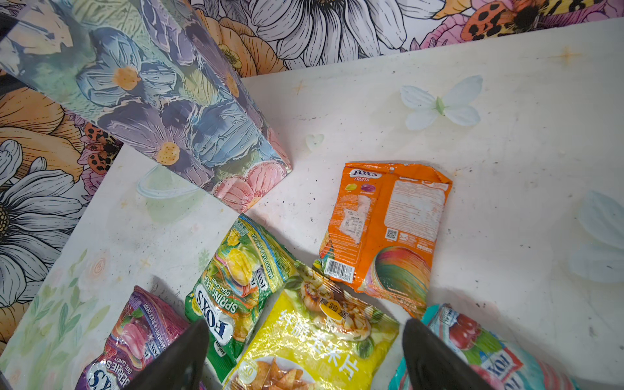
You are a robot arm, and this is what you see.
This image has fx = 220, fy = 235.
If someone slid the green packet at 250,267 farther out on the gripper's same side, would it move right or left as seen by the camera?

Left.

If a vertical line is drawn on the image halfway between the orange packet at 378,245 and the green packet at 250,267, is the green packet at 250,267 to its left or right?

Left.

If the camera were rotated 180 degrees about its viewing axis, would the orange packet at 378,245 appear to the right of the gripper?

No.

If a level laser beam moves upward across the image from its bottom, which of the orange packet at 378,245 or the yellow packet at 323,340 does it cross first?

The yellow packet.

